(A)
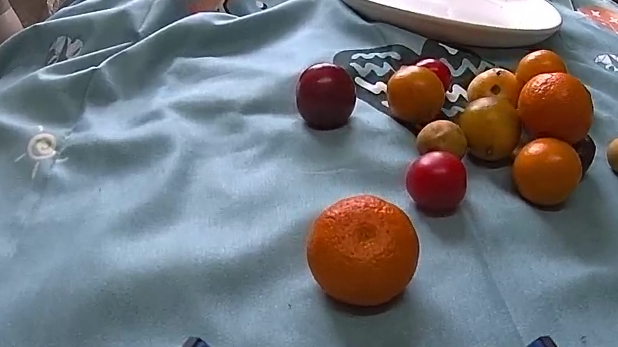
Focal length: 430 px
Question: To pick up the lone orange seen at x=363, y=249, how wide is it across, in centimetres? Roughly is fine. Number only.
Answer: 4

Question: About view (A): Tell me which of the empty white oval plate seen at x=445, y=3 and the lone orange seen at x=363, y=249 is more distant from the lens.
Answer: empty white oval plate

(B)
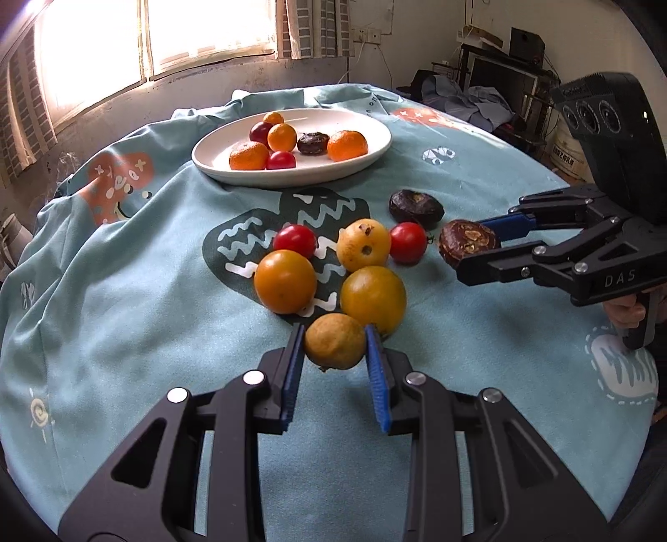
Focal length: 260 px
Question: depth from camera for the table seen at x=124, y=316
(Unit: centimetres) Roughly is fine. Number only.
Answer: 14

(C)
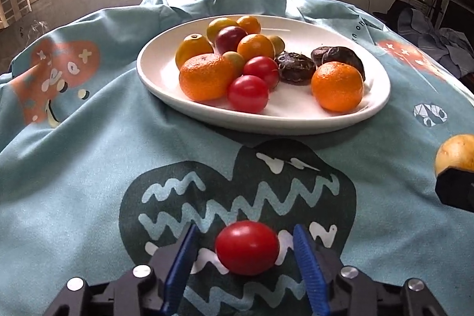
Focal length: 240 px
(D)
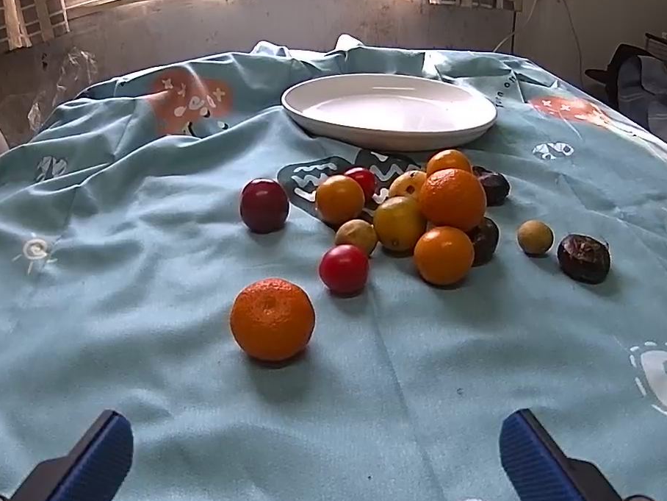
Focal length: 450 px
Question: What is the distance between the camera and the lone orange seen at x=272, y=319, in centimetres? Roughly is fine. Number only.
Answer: 23

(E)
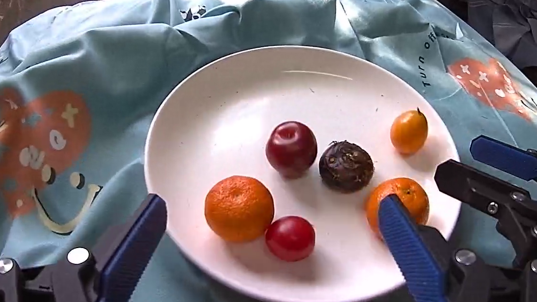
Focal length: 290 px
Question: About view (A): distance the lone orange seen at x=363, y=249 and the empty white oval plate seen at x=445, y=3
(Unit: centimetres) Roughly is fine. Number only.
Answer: 41

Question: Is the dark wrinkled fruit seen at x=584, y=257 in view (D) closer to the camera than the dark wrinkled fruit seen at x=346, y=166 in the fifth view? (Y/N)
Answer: N

